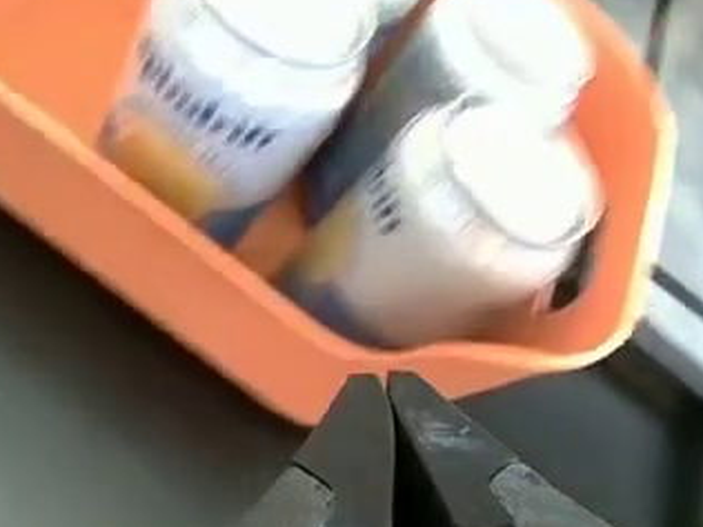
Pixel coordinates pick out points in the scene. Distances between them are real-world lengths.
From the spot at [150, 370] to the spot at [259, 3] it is 13.7cm.
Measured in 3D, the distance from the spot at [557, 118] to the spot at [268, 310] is 11.4cm.
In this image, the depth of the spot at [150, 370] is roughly 26.1cm.
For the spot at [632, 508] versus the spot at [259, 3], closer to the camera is the spot at [259, 3].
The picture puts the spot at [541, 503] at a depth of 6.7cm.
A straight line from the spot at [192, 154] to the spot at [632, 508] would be 27.4cm long.
